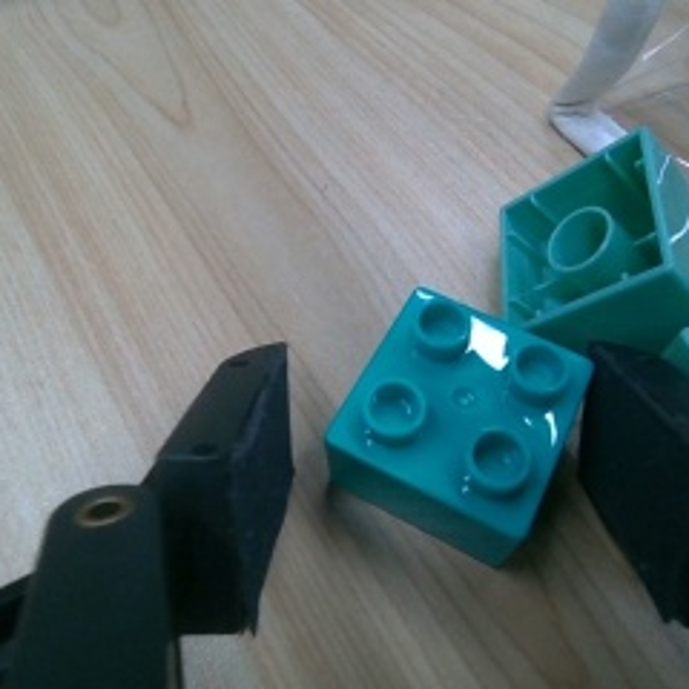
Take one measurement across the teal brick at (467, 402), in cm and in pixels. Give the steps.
Physical size ~ 3.4 cm
Edges: (408, 520), (506, 325)
Apparent size = sqrt((506 - 408)**2 + (520 - 325)**2) = 218 px
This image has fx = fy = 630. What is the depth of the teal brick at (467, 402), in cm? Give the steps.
Depth = focal length * physical size / apparent size = 630 * 3.4 / 218 = 9.8 cm
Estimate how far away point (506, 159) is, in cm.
14.7
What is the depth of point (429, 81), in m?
0.161
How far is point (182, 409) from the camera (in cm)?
11.3
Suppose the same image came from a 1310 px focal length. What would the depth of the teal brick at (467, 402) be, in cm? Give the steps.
Depth = focal length * physical size / apparent size = 1310 * 3.4 / 218 = 20.4 cm
